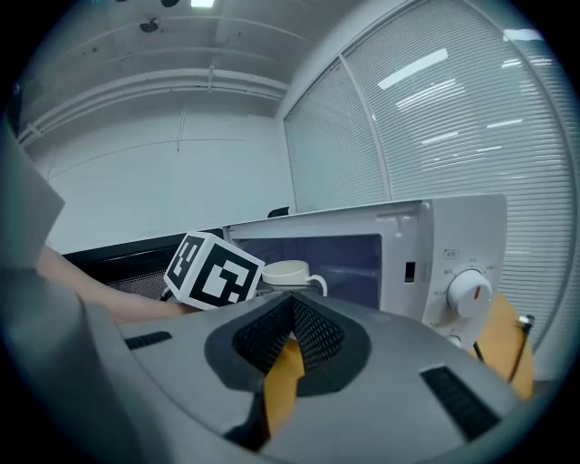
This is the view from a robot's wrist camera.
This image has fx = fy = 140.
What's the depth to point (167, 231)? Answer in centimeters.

128.3 centimeters

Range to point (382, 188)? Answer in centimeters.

80.4 centimeters

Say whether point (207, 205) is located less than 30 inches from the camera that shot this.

no

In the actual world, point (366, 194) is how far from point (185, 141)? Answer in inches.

85.8 inches

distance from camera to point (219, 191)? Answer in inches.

62.3 inches

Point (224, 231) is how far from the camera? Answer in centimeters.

29.7 centimeters

